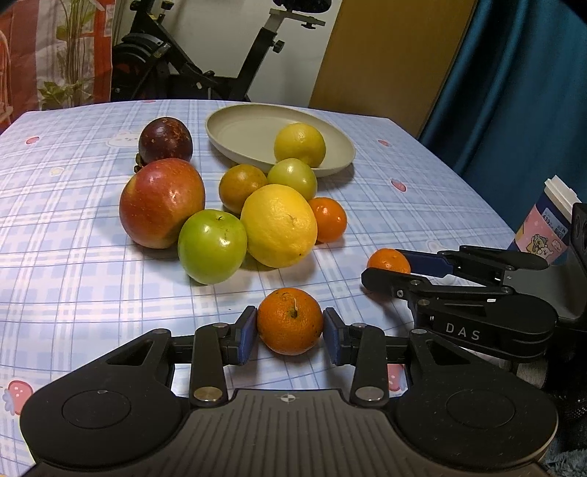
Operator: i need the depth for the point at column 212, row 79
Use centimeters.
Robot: 81.2 centimeters
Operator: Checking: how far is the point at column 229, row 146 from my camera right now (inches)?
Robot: 12.6 inches
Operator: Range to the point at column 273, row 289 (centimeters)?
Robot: 20.1 centimeters
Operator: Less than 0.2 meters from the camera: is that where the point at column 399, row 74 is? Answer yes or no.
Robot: No
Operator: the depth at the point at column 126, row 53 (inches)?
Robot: 32.4 inches
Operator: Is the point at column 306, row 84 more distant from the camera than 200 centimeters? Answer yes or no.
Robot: No
